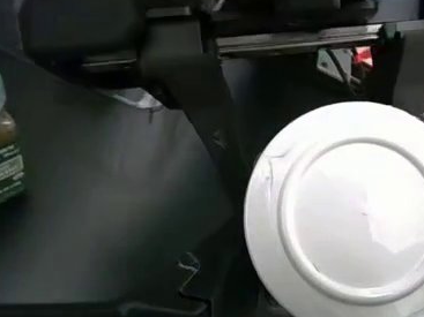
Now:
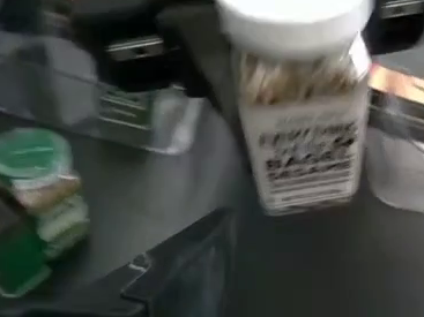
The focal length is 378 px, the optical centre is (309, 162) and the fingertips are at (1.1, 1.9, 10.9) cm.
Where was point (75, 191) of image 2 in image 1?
[9, 142]
